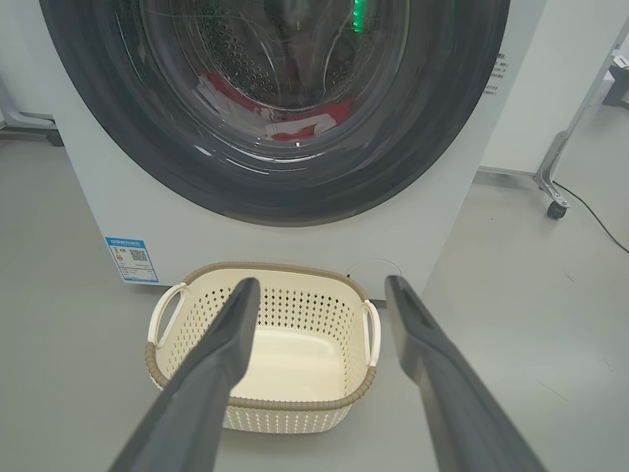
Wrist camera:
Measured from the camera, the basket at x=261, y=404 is 0.335 m away.
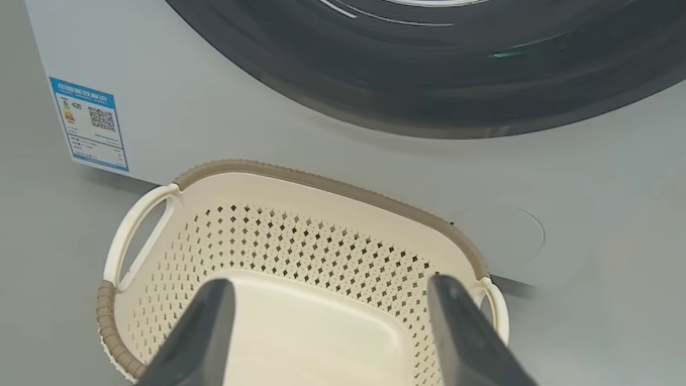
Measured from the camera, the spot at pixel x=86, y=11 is 0.412 m away.
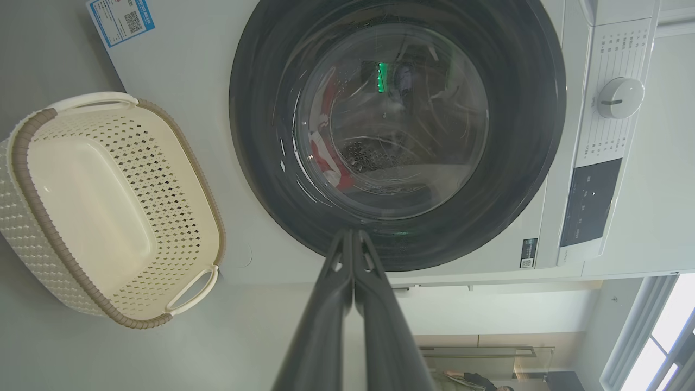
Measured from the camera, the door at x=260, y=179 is 0.422 m away.
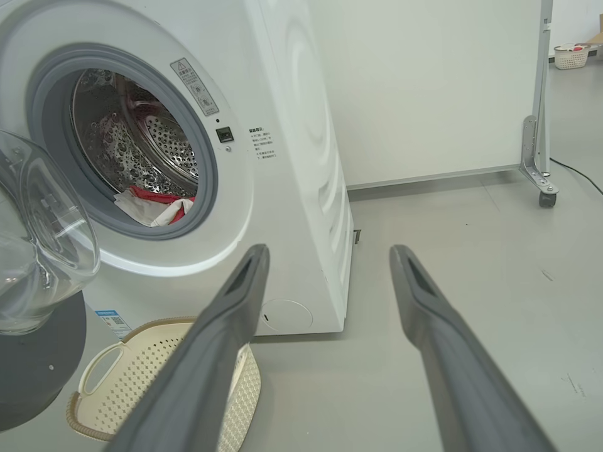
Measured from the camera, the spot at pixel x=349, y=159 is 1.056 m away.
